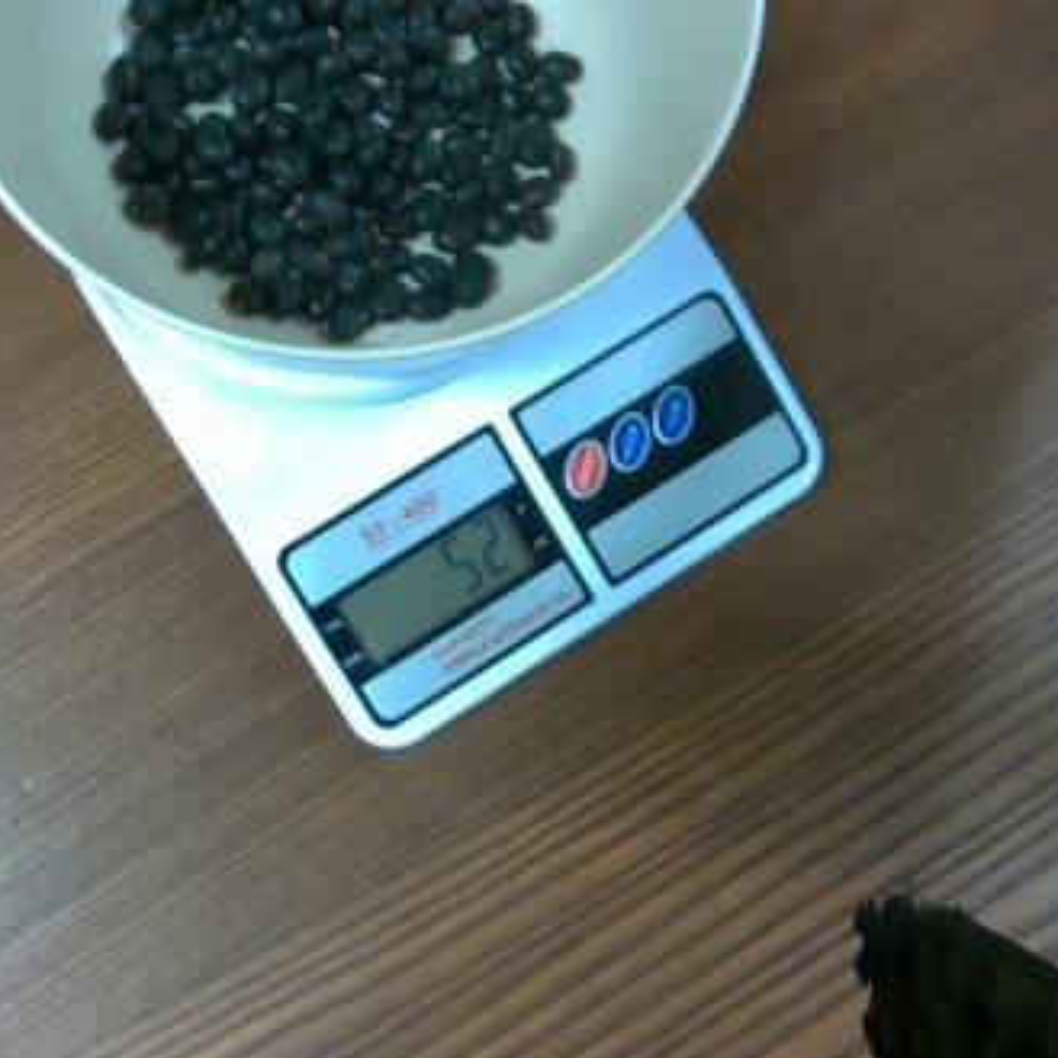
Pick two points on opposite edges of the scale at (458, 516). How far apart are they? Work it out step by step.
Actual size ≈ 15.1 cm
Edge pixels: (228, 530), (702, 239)
Apparent size = √((702 − 228)² + (530 − 239)²) = 556 px
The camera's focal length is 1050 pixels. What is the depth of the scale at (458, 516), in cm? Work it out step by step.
Depth = focal length × actual size / apparent size = 1050 × 15.1 / 556 = 28.5 cm
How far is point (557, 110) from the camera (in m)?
0.26
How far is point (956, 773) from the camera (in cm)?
30.2
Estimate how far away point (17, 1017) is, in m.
0.28
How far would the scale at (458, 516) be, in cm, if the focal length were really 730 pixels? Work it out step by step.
Depth = focal length × actual size / apparent size = 730 × 15.1 / 556 = 19.8 cm
